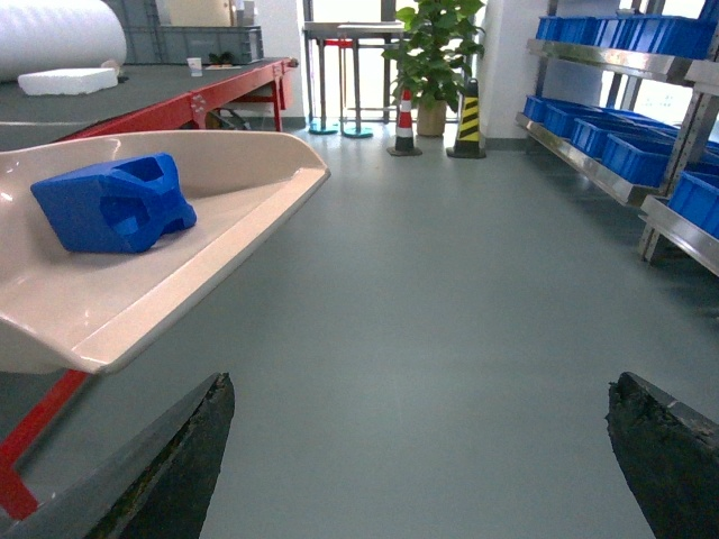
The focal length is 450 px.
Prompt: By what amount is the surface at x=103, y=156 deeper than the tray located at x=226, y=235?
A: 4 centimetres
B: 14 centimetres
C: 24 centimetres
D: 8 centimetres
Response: D

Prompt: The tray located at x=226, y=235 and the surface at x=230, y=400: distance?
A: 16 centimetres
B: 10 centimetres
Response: A

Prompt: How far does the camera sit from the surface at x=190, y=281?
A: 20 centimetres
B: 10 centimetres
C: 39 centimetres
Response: A

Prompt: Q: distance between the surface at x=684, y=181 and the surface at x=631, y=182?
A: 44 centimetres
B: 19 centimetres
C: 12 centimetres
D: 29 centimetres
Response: A

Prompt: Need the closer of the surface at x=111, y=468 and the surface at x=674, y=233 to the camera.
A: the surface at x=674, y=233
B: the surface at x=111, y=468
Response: B

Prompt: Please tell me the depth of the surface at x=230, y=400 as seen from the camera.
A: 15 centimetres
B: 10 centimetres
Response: B

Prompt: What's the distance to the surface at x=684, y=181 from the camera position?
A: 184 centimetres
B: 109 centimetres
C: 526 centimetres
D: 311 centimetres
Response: A

